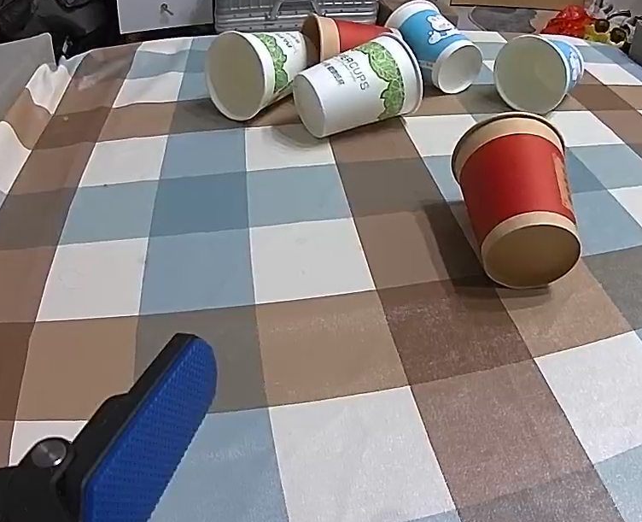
What is the distance between the camera and the point at x=59, y=17, in inches? 60.5
What is the distance between the camera and the point at x=629, y=422, in inches? 8.1
What is the distance between the camera and the point at x=65, y=170, in inches? 14.6
What is the distance between the camera and the point at x=295, y=495, in inches? 7.8
What is the distance between the camera and the point at x=147, y=199, in inches? 13.4
What is the distance between the camera and the point at x=81, y=391, in inches? 9.1
The point at x=147, y=199 is how far from the point at x=632, y=343, in inches? 12.2
